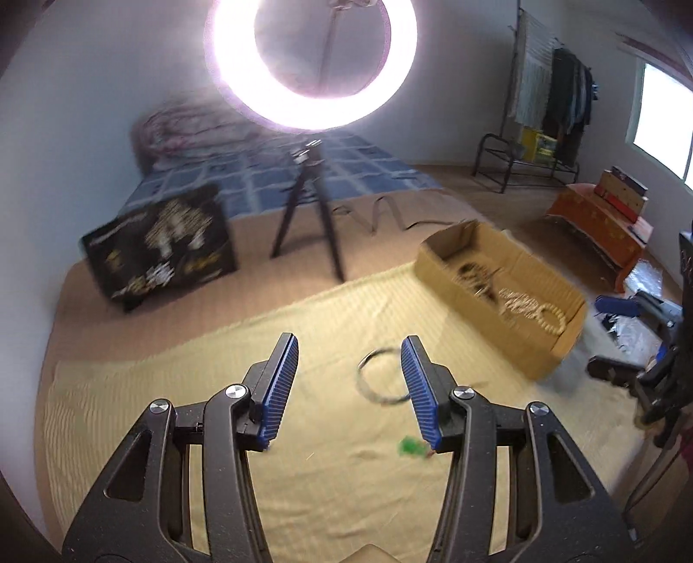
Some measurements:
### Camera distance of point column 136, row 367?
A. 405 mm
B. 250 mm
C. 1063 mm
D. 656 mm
B.

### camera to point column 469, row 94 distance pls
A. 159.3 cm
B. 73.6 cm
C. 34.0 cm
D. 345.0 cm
A.

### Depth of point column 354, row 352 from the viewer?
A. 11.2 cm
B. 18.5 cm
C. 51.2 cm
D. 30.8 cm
D.

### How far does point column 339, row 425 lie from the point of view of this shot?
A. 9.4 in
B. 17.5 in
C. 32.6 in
A.

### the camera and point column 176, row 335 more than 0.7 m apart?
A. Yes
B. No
B.

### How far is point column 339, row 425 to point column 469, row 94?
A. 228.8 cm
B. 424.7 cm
A.

